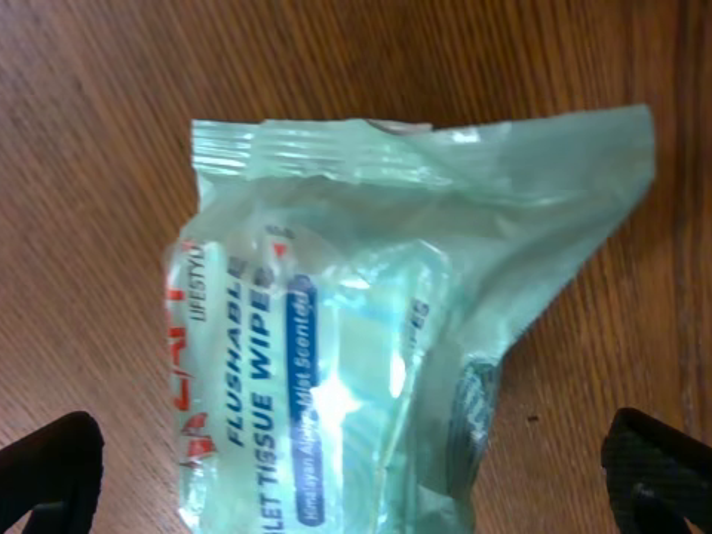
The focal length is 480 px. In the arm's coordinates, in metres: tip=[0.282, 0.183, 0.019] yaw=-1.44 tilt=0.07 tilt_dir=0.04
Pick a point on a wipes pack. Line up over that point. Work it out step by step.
Wipes pack: pixel (387, 239)
Where the gripper would land: (365, 438)
Gap right in the picture ≈ 0.002 m
Gap up in the picture ≈ 0.046 m
Picture right, in the arm's axes = (cos(yaw), sin(yaw)) = (cos(-1.44), sin(-1.44)) = (0.130, -0.991)
Picture up, in the arm's axes = (-sin(yaw), cos(yaw)) = (0.991, 0.130)
Move = gap right × picture right + gap up × picture up = 0.002 × (0.130, -0.991) + 0.046 × (0.991, 0.130) = (0.046, 0.004) m
Goal = tip + move = (0.282, 0.183) + (0.046, 0.004) = (0.328, 0.187) m
Distance to move = √(0.046² + 0.004²) = 0.046 m
Lined up before moving (within 0.02 m)? 0.046 ≥ 0.02, so no
